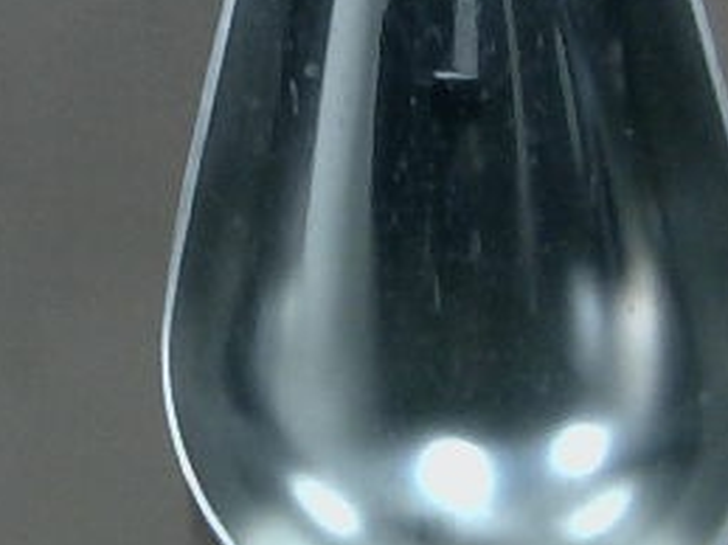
Query: Now find how far point <229, 405> is from point <108, 487>. (Unit: centimetres) No need to be exact.
Result: ~4 cm
Query: How far from the camera would you say point <217, 4> is, in centimetres? No need to be exact.
Result: ~23 cm
Query: Point <82, 68> — depth, in centimetres? No need to be exact.
Result: ~23 cm
Query: distance from point <125, 383> to point <574, 467>, in centimetres? No need to be exact.
Result: ~8 cm
Query: What distance is point <108, 487> from the camera at, in centimetres? No need to be exact.
Result: ~24 cm
